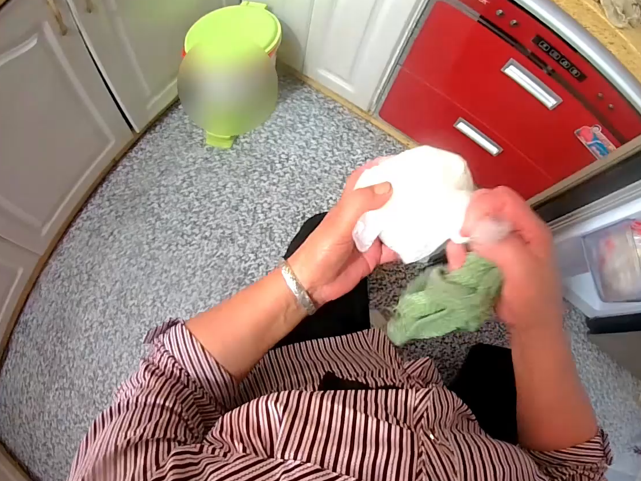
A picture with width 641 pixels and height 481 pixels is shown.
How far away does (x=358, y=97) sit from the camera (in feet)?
3.401

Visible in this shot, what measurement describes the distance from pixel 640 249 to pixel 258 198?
0.941 meters

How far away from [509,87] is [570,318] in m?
0.861

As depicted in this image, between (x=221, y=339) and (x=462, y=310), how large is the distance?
8.81 inches

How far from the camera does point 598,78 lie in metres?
0.487

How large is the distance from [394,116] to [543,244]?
0.870m

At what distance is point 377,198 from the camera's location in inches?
11.79

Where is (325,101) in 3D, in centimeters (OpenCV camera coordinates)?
(0.3, -46.7, 113.5)

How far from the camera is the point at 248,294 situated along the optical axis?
1.146 ft

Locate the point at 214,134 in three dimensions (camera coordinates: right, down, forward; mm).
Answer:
(-350, -334, 1066)

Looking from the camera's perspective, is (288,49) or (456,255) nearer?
(456,255)

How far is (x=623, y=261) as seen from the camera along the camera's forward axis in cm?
35.6

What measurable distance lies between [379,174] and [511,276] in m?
0.152

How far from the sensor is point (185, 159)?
1.046 m

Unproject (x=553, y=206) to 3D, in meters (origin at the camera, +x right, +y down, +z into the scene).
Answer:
(0.339, -0.055, 0.439)

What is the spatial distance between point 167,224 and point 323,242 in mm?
820

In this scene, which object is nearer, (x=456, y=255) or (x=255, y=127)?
(x=456, y=255)

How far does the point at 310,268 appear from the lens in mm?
326

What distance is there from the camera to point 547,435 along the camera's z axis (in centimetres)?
25.5

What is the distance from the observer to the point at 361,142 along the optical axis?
1.124 metres
